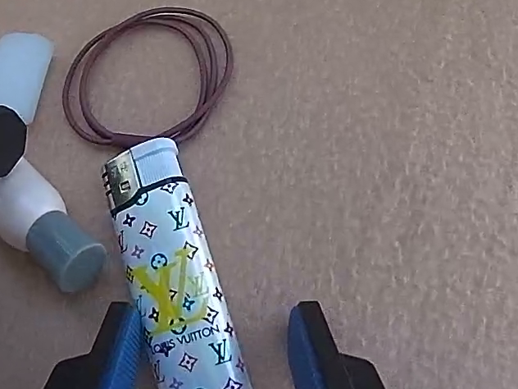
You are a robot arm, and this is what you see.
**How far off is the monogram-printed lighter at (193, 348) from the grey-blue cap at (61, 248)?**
43 millimeters.

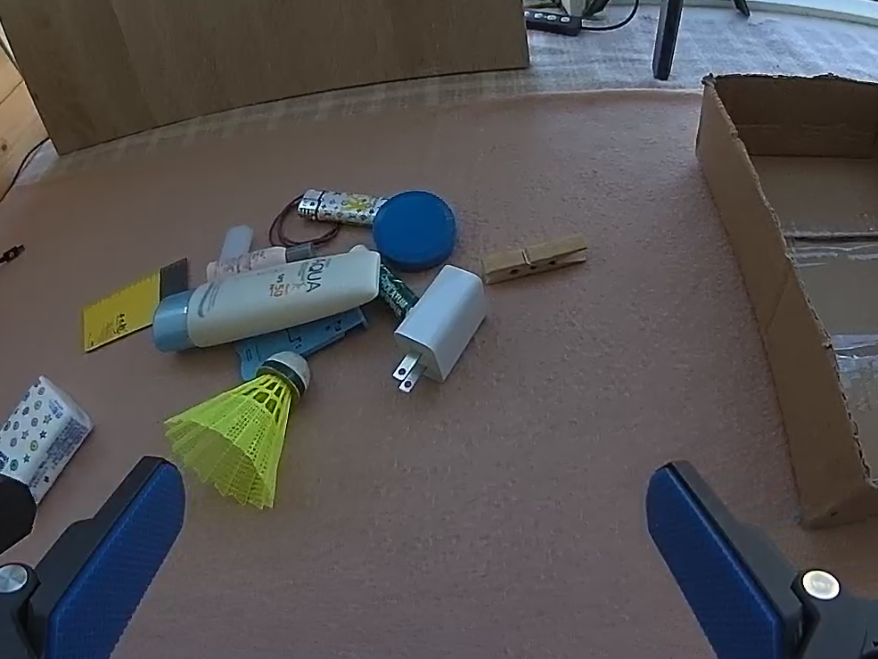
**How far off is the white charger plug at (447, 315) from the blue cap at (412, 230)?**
79 millimeters.

